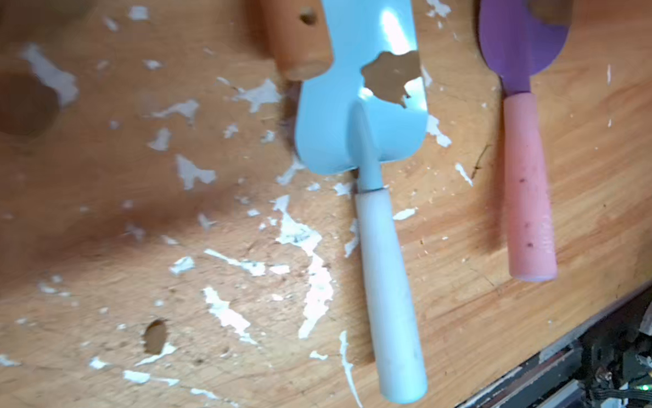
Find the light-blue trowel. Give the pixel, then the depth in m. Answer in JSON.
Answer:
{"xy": [361, 72], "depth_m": 0.177}

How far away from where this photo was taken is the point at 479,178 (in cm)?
22.7

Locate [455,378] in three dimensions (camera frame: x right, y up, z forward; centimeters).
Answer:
(8.8, -11.0, 24.3)

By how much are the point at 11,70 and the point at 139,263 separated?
0.076 meters

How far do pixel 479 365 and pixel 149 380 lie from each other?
208 mm

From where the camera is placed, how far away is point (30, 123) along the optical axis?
0.433ft

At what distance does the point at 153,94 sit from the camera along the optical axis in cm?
14.7

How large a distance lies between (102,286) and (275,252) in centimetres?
7.2

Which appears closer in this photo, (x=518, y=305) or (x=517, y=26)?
(x=517, y=26)

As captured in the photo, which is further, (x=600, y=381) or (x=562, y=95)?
(x=600, y=381)

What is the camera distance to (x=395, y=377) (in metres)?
0.183

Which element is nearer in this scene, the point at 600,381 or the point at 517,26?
the point at 517,26

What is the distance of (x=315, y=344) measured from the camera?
194 mm

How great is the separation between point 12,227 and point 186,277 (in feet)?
0.204

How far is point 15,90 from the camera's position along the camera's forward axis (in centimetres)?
12.9

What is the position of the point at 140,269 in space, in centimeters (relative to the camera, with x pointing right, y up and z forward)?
(-7.7, -2.5, 15.3)

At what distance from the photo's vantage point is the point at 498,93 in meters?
0.224

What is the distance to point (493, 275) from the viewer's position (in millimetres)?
244
